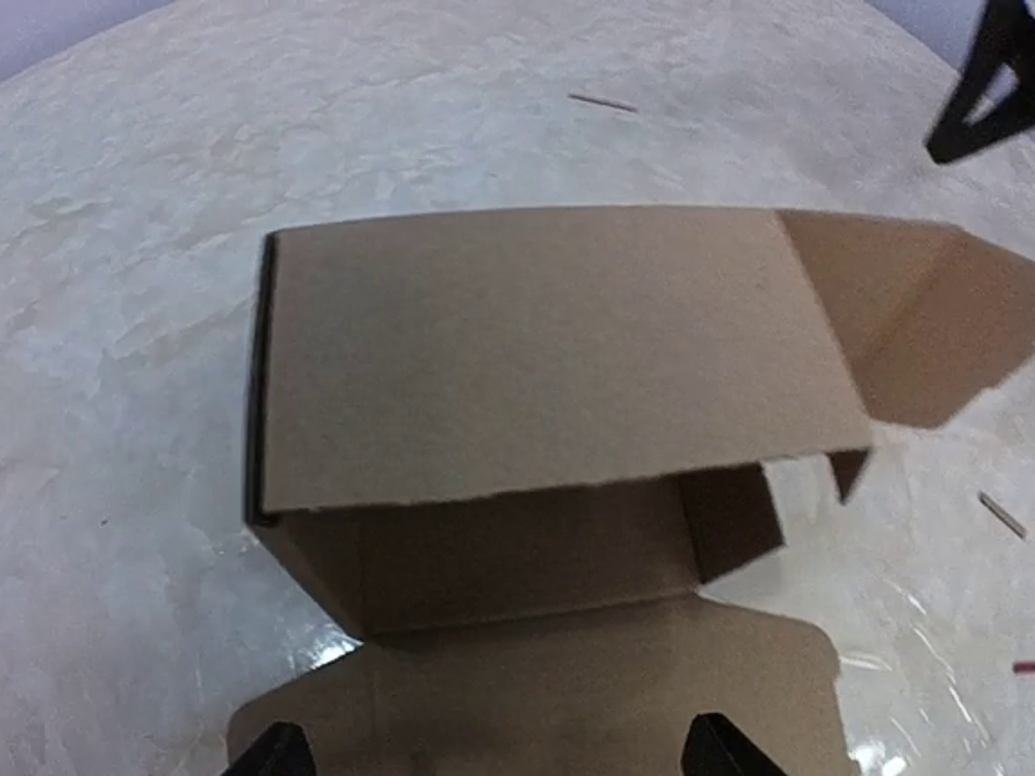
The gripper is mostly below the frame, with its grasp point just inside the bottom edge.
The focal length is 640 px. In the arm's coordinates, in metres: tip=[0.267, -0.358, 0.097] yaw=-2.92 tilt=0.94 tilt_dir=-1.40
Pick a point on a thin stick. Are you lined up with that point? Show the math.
Thin stick: at (990, 505)
Going straight down, the gripper lands at: (477, 747)
Gap right in the image ≈ 0.213 m
Gap up in the image ≈ 0.067 m
Image right, in the arm's axes = (cos(yaw), sin(yaw)) = (cos(-2.92), sin(-2.92)) = (-0.976, -0.220)
Image up, in the arm's axes = (-sin(yaw), cos(yaw)) = (0.220, -0.976)
Move = gap right × image right + gap up × image up = 0.213 × (-0.976, -0.220) + 0.067 × (0.220, -0.976) = (-0.193, -0.112) m
Goal = tip + move = (0.267, -0.358) + (-0.193, -0.112) = (0.074, -0.470) m
Length of the move = √((-0.193)² + (-0.112)²) = 0.223 m
Lined up (within 0.02 m)? 0.223 ≥ 0.02, so no
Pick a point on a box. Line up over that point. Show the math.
Box: at (520, 415)
Going straight down, the gripper lands at: (477, 747)
Gap right in the image ≈ 0.004 m
Gap up in the image ≈ 0.050 m
Image right, in the arm's axes = (cos(yaw), sin(yaw)) = (cos(-2.92), sin(-2.92)) = (-0.976, -0.220)
Image up, in the arm's axes = (-sin(yaw), cos(yaw)) = (0.220, -0.976)
Move = gap right × image right + gap up × image up = 0.004 × (-0.976, -0.220) + 0.050 × (0.220, -0.976) = (0.007, -0.050) m
Goal = tip + move = (0.267, -0.358) + (0.007, -0.050) = (0.274, -0.408) m
Length of the move = √(0.007² + (-0.050)²) = 0.050 m
Lined up before the move (within 0.02 m)? 0.050 ≥ 0.02, so no
